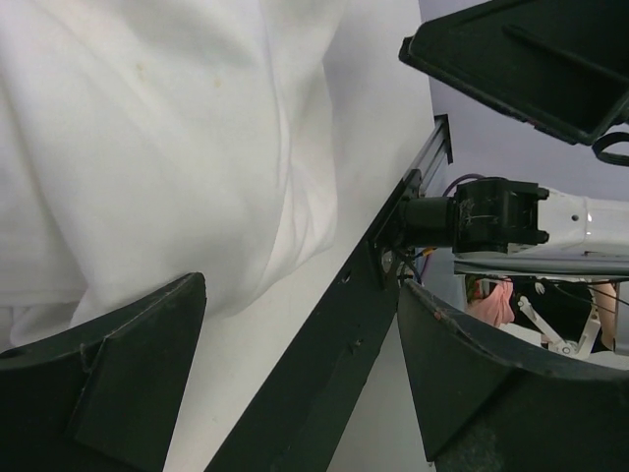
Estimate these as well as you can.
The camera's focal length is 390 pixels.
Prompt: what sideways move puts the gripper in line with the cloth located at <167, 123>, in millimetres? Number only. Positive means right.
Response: -51

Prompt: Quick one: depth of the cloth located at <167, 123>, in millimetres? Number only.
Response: 148

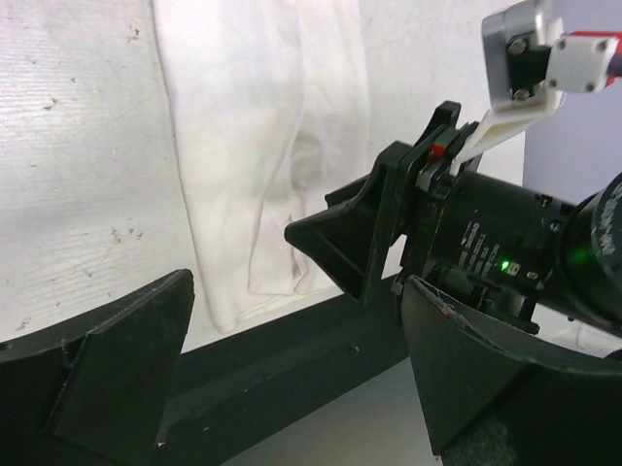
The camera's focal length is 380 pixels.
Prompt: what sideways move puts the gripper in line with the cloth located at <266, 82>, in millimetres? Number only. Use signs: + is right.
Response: -38

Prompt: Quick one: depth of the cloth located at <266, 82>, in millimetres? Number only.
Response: 350

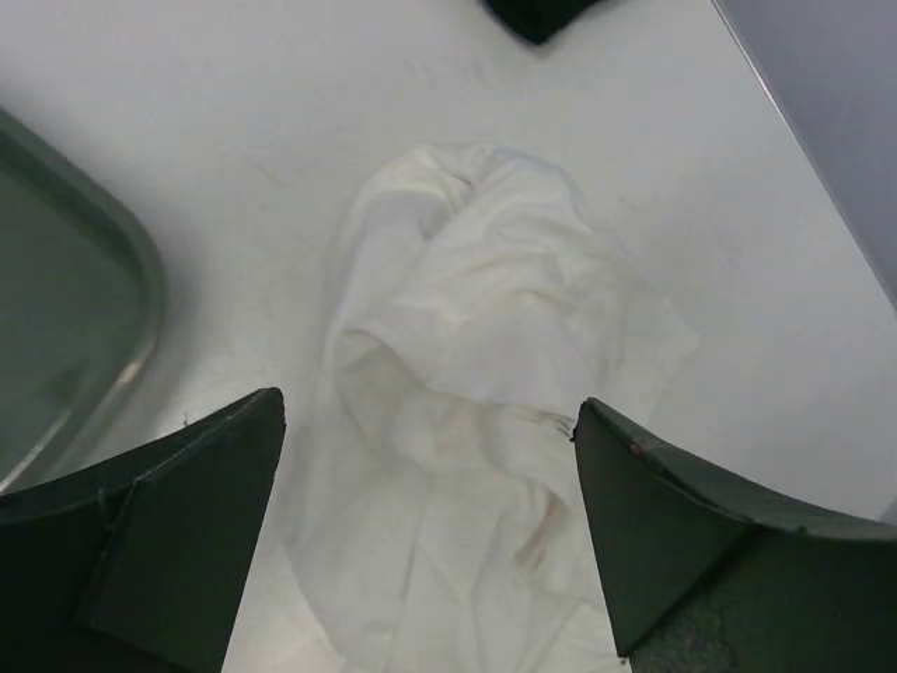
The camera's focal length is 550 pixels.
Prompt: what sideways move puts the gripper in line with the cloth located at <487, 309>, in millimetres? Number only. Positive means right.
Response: 29

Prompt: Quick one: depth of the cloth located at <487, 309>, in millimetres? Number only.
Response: 357

